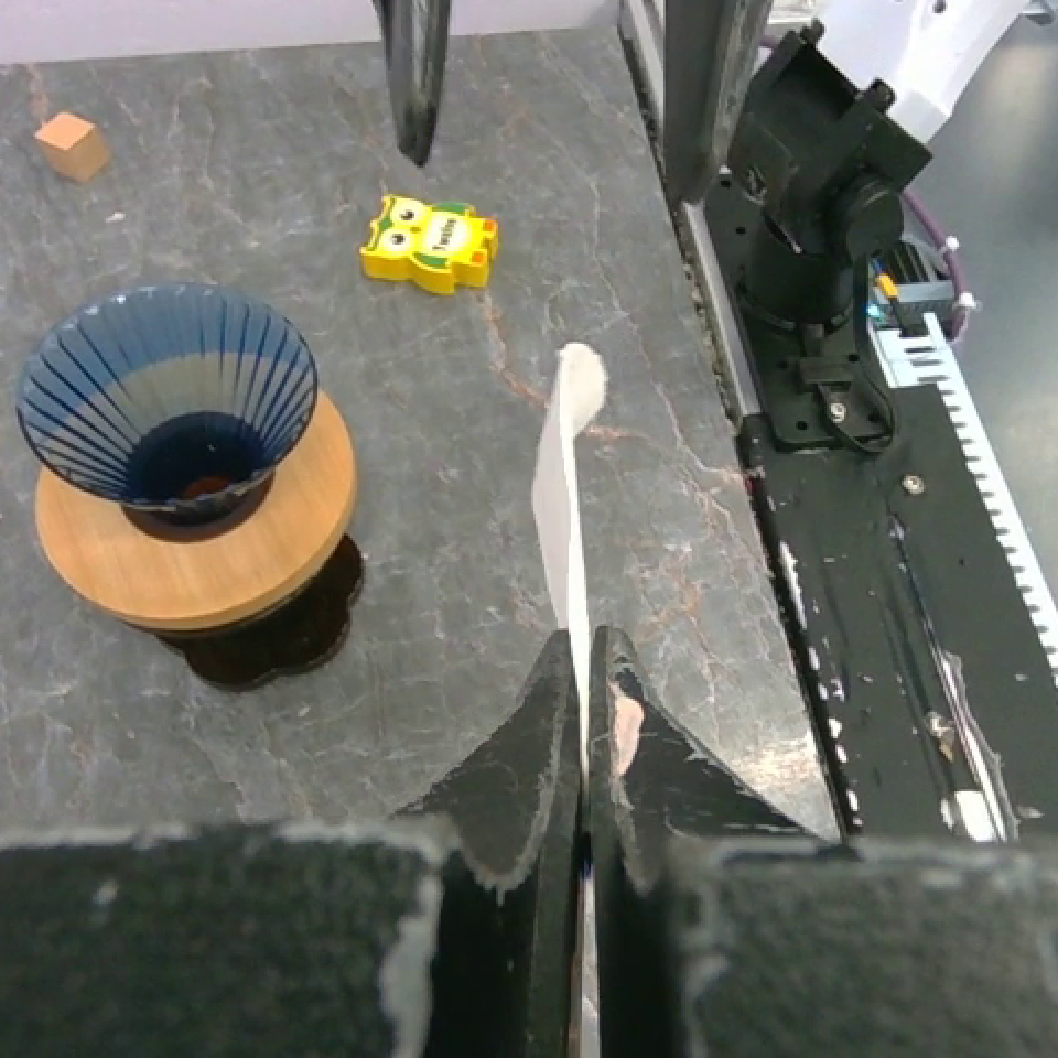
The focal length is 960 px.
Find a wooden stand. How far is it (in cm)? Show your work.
Position in the image: (239, 585)
Edges: (83, 596), (347, 525)
Span in pixels = sqrt((347 - 83)^2 + (596 - 525)^2) = 273 px
Actual span: about 9.7 cm
Depth = focal length * actual span / span in pixels = 960 * 9.7 / 273 = 34.1 cm
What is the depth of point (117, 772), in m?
0.407
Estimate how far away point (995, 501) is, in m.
0.493
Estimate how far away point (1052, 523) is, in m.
0.489
